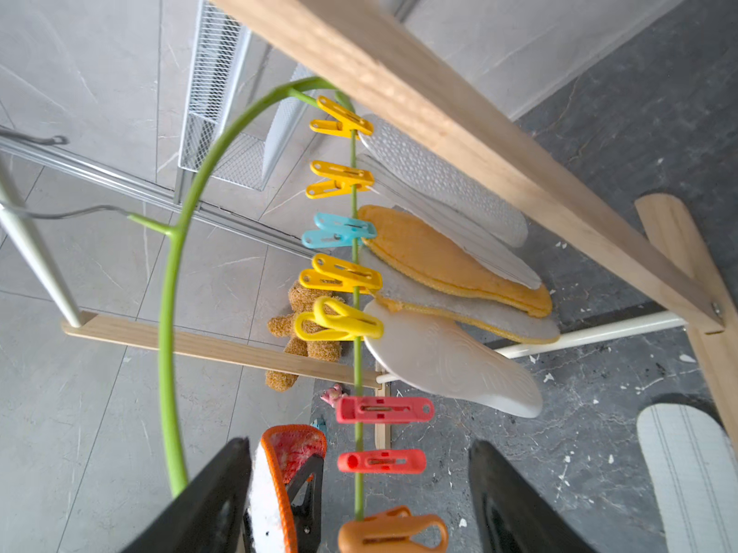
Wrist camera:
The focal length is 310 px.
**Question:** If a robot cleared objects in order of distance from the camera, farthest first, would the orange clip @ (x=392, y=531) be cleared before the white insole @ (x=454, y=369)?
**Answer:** no

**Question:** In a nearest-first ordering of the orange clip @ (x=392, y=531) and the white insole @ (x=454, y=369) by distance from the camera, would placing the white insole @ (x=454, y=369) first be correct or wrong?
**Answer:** wrong

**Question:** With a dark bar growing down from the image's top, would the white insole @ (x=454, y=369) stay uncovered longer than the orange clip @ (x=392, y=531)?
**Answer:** no

